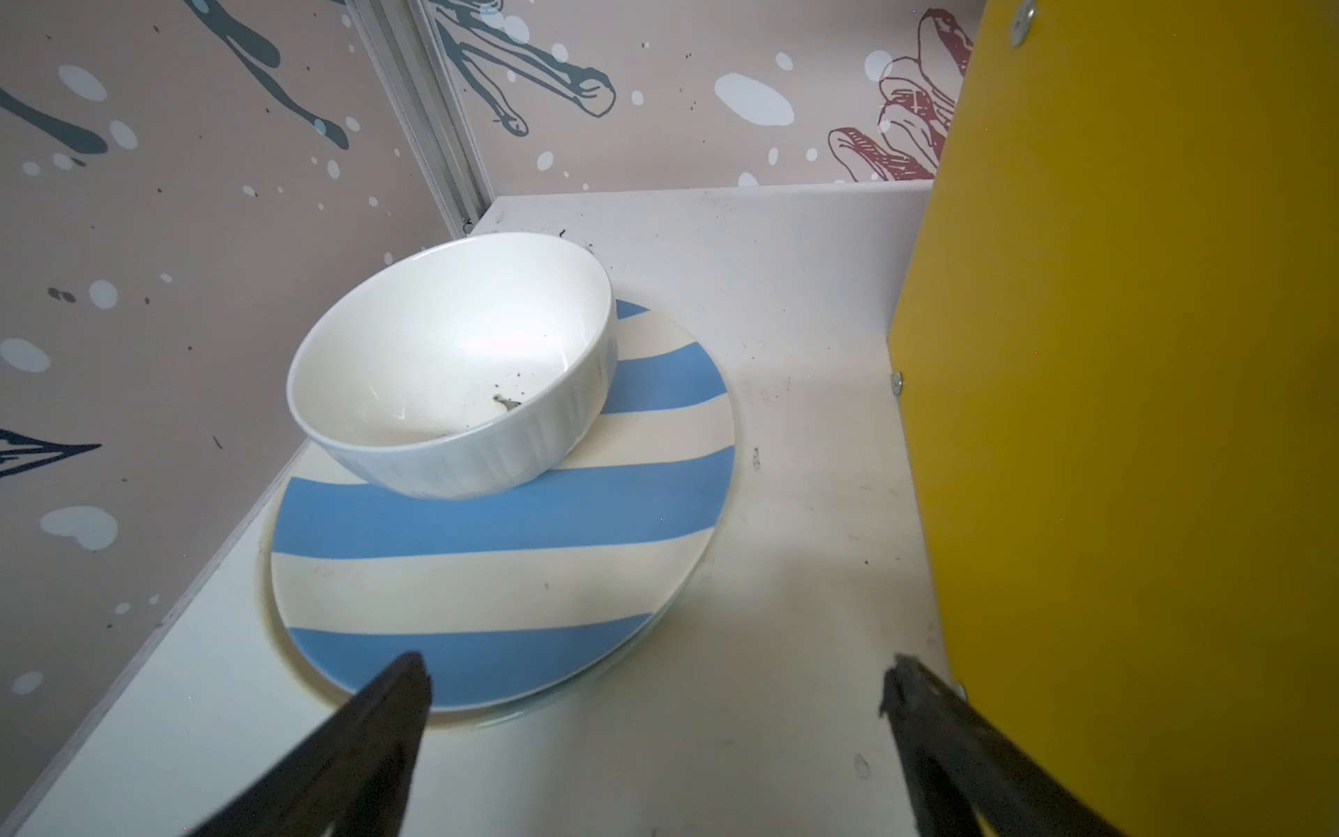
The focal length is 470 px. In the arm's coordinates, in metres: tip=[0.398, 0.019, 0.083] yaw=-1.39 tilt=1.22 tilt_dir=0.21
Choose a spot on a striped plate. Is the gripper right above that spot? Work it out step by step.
Striped plate: at (513, 582)
Spot straight below the gripper: (686, 749)
Offset right in the image ≈ -0.062 m
Offset up in the image ≈ 0.049 m
Image right, in the arm's axes = (cos(yaw), sin(yaw)) = (cos(-1.39), sin(-1.39)) = (0.180, -0.984)
Image up, in the arm's axes = (-sin(yaw), cos(yaw)) = (0.984, 0.180)
Move = offset right * image right + offset up * image up = -0.062 * (0.180, -0.984) + 0.049 * (0.984, 0.180) = (0.037, 0.070) m
Target = tip + move = (0.398, 0.019) + (0.037, 0.070) = (0.435, 0.089) m
Distance to move = sqrt(0.037^2 + 0.070^2) = 0.079 m
Lined up (within 0.02 m)? 0.079 >= 0.02, so no
